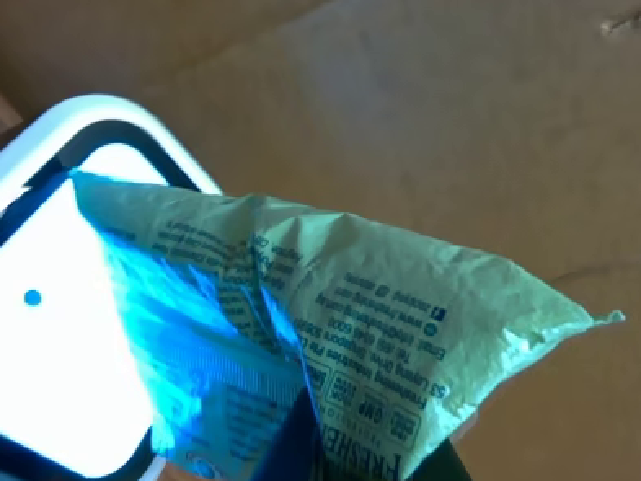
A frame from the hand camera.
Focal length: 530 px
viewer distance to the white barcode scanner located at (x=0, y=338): 12.1 cm
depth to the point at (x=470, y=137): 19.7 cm
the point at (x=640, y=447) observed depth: 27.1 cm
